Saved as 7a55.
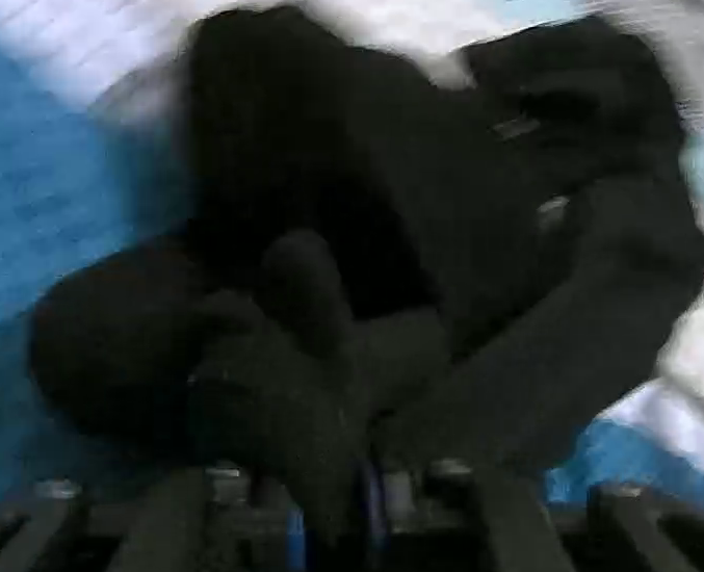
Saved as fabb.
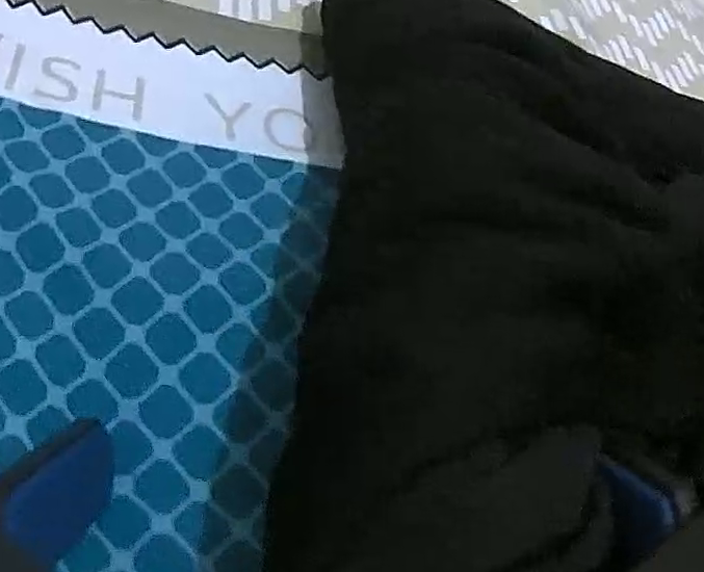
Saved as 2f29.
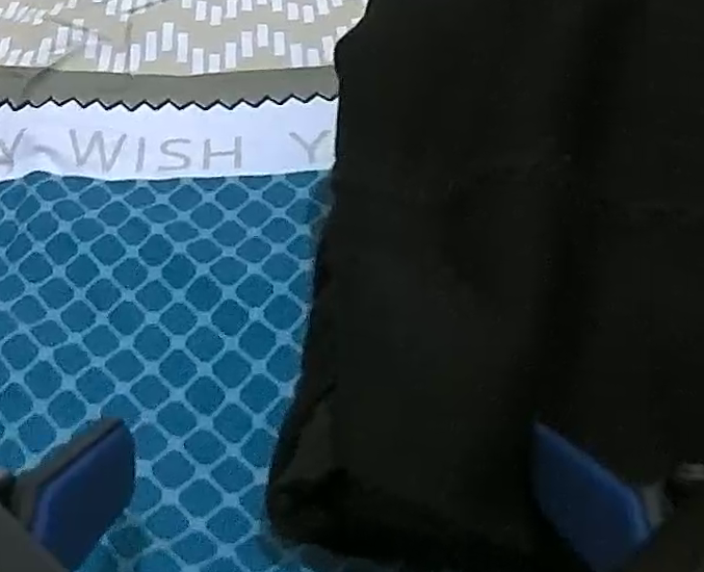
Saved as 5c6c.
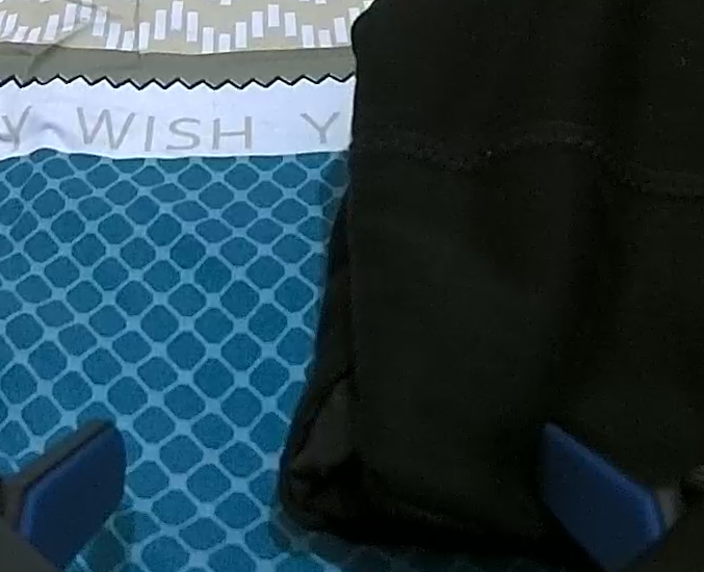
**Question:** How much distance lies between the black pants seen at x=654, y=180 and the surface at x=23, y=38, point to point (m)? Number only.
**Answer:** 0.254

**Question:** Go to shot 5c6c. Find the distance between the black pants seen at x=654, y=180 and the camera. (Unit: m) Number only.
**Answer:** 0.192

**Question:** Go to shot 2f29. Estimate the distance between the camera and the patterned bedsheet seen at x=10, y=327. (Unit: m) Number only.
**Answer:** 0.231

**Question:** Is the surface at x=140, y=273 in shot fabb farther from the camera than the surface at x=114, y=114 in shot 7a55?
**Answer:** No.

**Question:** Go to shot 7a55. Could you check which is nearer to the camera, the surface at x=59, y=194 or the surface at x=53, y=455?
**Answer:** surface at x=53, y=455

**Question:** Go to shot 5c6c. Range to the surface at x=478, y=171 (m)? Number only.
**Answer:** 0.203

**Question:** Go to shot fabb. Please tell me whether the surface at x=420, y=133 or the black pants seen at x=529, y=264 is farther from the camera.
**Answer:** surface at x=420, y=133

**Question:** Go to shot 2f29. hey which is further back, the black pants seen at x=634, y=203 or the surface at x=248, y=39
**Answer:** surface at x=248, y=39

